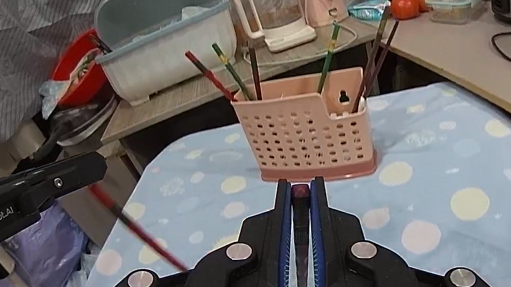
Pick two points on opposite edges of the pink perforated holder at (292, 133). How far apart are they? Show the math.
Actual span ≈ 18.5 cm
Opposite edges: (246, 138), (368, 120)
Span in the image = √((368 - 246)² + (138 - 120)²) = 123 px
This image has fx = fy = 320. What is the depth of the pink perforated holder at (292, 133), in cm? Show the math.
Distance from the camera = focal length · actual span / span in the image = 320 · 18.5 / 123 = 48.1 cm
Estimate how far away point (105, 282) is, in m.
0.367
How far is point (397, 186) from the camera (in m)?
0.425
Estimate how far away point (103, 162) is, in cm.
16.8
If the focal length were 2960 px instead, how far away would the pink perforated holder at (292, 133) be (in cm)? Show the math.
Distance from the camera = focal length · actual span / span in the image = 2960 · 18.5 / 123 = 445.2 cm
